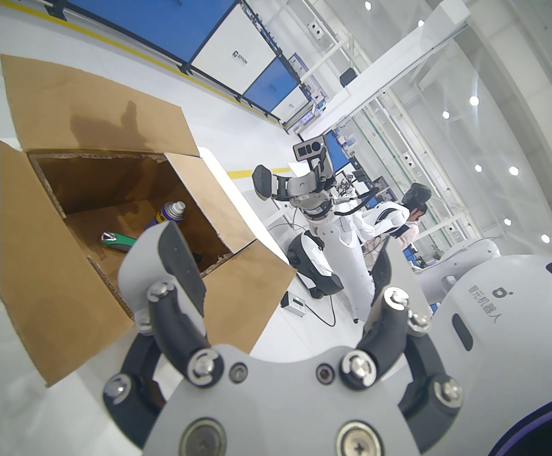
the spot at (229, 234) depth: 0.4 m
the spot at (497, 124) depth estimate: 4.0 m
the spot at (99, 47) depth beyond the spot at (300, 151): 1.2 m
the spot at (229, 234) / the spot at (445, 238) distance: 7.1 m
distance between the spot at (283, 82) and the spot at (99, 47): 3.3 m
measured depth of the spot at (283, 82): 4.1 m
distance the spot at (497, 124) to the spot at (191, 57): 5.9 m
